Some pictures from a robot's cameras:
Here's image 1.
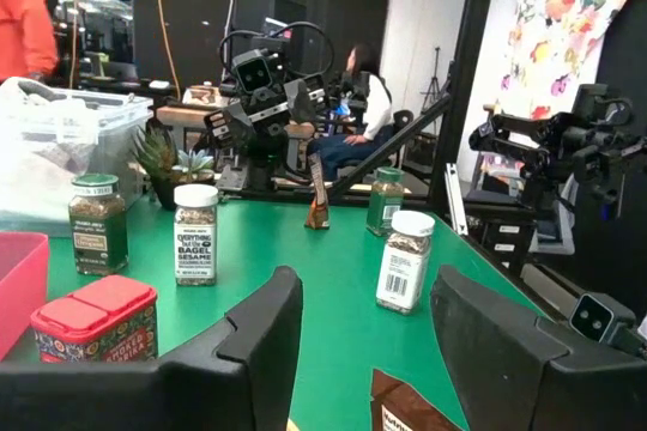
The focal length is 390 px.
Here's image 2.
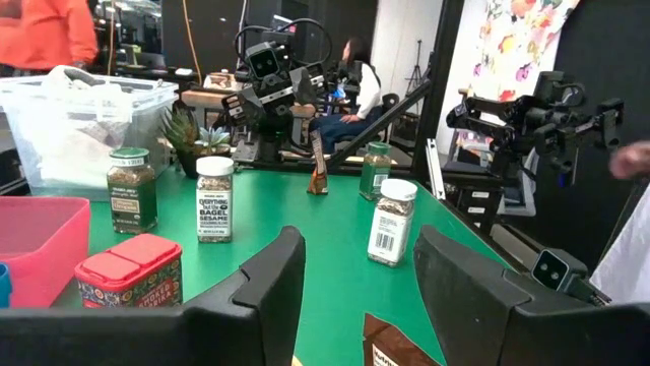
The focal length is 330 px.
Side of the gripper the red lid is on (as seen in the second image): left
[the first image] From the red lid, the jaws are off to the right as seen in the photo.
